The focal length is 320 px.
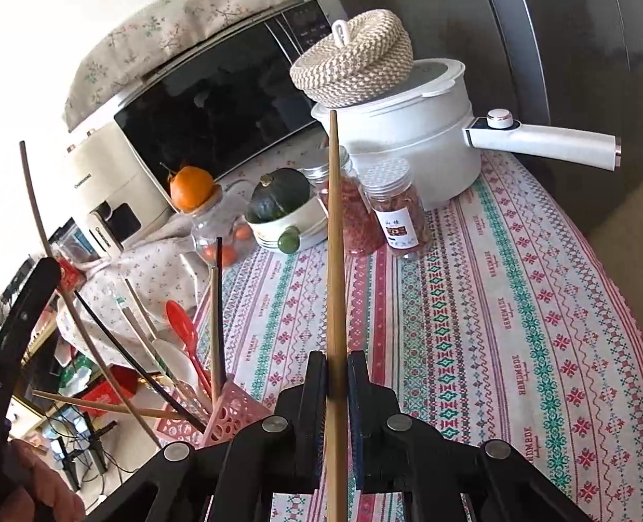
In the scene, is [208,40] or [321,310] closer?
[321,310]

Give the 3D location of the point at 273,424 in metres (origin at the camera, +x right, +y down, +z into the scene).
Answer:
(-0.013, 0.043, 0.076)

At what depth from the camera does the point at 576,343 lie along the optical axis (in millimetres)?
215

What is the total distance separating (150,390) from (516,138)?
1.163 meters

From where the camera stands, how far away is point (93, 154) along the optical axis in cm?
53.6

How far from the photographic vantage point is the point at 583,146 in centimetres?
25.1

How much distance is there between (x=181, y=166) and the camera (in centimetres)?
56.5

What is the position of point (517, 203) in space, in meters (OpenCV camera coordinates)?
(0.267, -0.084, 0.374)

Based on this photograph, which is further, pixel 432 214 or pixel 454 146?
pixel 432 214

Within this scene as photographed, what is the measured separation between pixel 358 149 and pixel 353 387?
0.357m

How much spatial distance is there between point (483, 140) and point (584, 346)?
0.909 feet

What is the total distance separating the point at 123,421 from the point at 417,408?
1076 mm

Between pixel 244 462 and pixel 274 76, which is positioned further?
pixel 274 76

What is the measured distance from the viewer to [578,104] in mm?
371

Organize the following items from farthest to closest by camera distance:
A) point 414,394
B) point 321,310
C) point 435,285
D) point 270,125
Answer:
point 270,125, point 321,310, point 435,285, point 414,394

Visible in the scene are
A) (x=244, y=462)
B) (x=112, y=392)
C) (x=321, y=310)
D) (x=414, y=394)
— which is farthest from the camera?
(x=112, y=392)

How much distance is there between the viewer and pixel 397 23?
12.05 inches

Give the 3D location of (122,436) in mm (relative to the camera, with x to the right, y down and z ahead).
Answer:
(-693, 580, 809)

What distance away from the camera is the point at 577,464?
0.473ft

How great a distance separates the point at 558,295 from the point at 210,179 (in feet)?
1.744

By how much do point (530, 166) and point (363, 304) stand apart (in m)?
0.402

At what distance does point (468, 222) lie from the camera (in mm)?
392

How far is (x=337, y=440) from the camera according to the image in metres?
0.110
